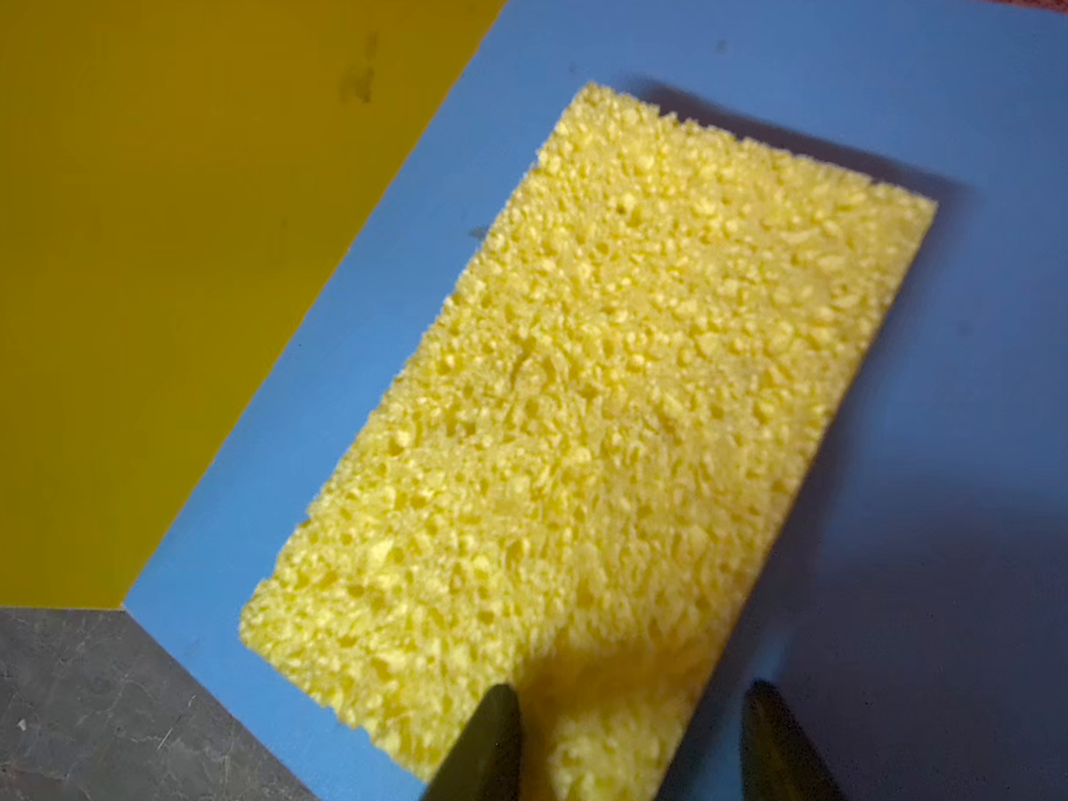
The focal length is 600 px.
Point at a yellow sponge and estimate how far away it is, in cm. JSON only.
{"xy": [610, 415], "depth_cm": 10.7}
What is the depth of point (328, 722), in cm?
11.6
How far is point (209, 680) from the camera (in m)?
0.12
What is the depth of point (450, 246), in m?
0.15
